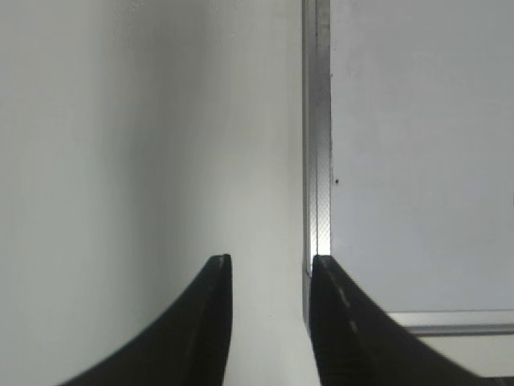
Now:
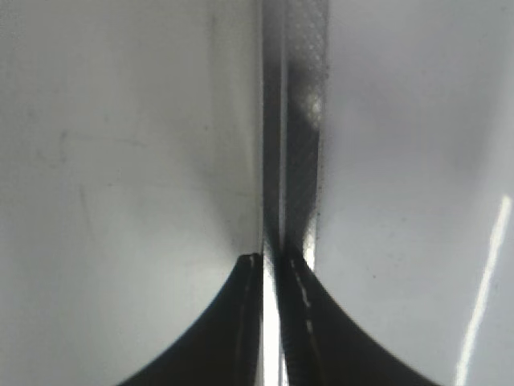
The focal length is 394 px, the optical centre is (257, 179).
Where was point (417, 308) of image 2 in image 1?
[368, 42]
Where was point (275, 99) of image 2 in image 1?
out of view
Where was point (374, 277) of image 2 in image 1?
[347, 24]
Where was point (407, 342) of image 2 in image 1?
[366, 64]
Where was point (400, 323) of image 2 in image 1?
[361, 52]
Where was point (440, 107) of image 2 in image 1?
out of view
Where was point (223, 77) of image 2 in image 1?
out of view
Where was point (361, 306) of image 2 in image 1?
[343, 42]
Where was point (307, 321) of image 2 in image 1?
on the gripper
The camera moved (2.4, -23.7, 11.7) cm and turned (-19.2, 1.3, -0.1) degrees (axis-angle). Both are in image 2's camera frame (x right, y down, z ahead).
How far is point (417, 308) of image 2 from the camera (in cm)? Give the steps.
Match in image 1: (368, 42)
Lens distortion: small
With the camera's turn undone = (368, 42) rotated by (19.2, -1.3, 0.1) degrees = (380, -131)
Disparity in y = -131 − 308 = -439 px
Pixels from centre = -131 − 179 = -310 px
Depth = (focal length × move down − pixels from centre × move ahead) ÷ disparity = (394 × (-23.7) − (-310) × 11.7) ÷ (-439) = (-9337.8 − (-3627)) ÷ (-439) = -5710.8 ÷ (-439) = 13.0 cm
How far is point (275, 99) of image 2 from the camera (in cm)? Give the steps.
Match in image 1: out of view, so can't triangulate
Depth ≈ 10.2 cm
